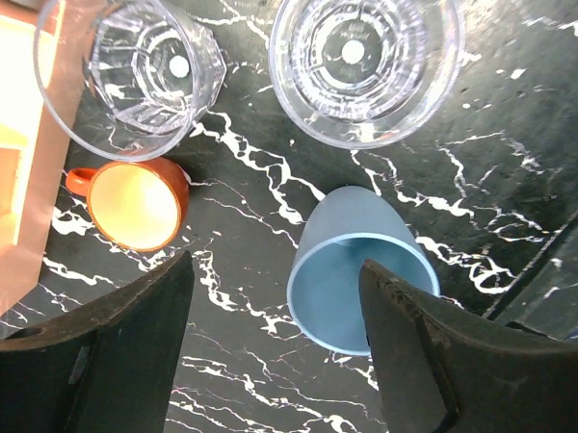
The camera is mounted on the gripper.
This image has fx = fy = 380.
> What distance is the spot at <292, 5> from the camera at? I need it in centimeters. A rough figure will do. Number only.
16
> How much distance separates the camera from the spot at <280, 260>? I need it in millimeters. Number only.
315
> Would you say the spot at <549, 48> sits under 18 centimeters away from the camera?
No
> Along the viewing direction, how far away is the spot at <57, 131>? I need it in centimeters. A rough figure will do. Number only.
27
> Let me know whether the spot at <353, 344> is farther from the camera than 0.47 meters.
No
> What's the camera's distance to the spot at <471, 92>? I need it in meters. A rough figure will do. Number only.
0.25
